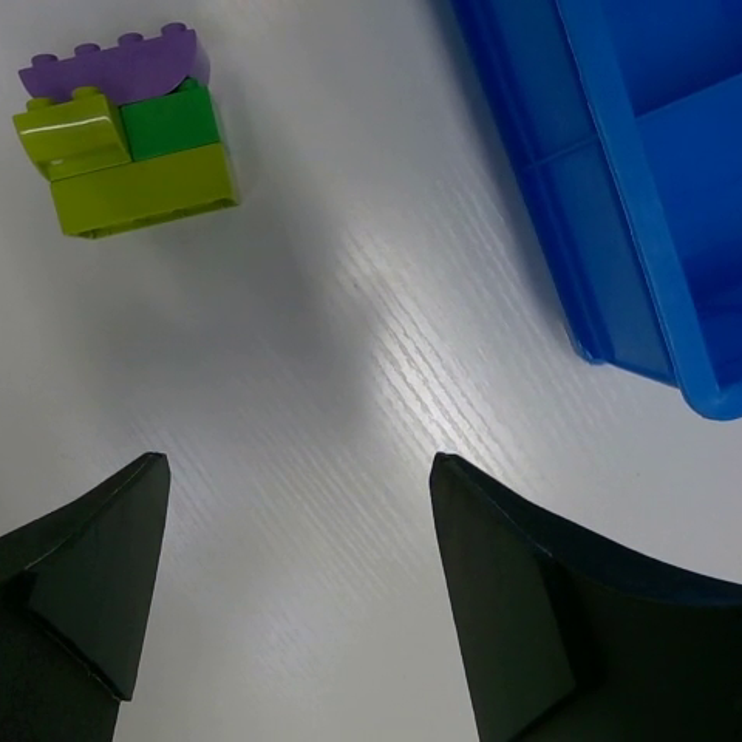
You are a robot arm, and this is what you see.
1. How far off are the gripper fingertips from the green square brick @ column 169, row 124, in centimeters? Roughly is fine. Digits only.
13
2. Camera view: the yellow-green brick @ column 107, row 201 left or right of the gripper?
left
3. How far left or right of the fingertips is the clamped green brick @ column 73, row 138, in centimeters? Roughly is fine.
7 left
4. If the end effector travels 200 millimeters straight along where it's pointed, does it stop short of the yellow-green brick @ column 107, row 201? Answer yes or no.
No
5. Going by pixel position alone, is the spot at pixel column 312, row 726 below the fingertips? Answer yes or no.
Yes
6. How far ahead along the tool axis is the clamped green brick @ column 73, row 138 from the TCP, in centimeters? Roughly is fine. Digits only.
11
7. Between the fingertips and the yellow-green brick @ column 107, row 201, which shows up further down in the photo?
The fingertips
